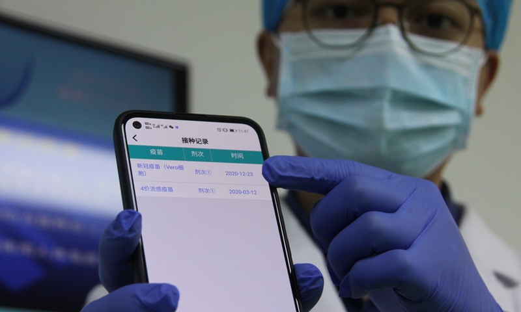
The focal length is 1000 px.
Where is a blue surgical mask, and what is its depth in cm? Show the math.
Position in the image: (378, 99)
Edges: (278, 90), (473, 111)
Apparent span = sqrt((473 - 278)**2 + (111 - 90)**2) = 196 px
True span ~ 14.5 cm
Distance from the camera = focal length * true span / apparent span = 1000 * 14.5 / 196 = 74.0 cm
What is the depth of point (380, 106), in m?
0.718
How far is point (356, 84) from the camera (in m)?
0.728
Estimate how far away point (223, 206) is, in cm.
47.4
